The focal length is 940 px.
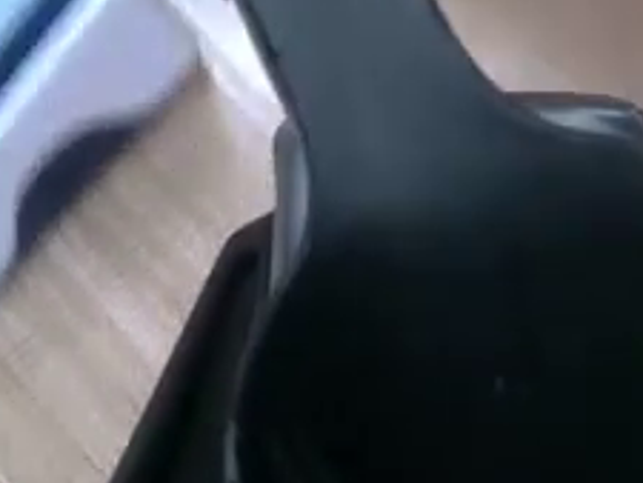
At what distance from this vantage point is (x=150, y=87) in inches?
10.51

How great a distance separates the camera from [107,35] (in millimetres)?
236

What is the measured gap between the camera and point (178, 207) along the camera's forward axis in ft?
0.903

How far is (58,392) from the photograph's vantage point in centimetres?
26.8

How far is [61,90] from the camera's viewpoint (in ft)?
0.774

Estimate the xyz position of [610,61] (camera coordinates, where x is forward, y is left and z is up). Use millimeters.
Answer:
(277, -86, 54)

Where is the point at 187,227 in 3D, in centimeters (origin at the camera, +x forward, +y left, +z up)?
(27.4, 3.9, 0.4)

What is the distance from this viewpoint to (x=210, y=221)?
27.3cm

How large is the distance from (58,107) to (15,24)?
0.080ft

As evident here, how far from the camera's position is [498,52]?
11.01 inches

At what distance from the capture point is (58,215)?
10.89 inches

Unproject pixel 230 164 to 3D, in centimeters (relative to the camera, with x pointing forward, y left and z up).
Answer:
(27.7, 2.6, 2.3)

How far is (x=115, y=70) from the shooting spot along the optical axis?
9.81 inches
